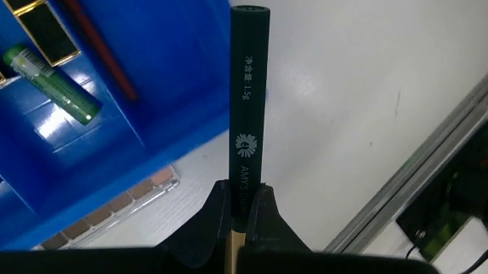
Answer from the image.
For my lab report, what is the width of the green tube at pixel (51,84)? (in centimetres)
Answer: ~2.1cm
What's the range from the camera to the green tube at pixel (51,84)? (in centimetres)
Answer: ~23.6cm
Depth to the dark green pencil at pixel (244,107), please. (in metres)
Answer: ~0.116m
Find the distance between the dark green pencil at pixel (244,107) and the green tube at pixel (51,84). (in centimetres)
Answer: ~18.9cm
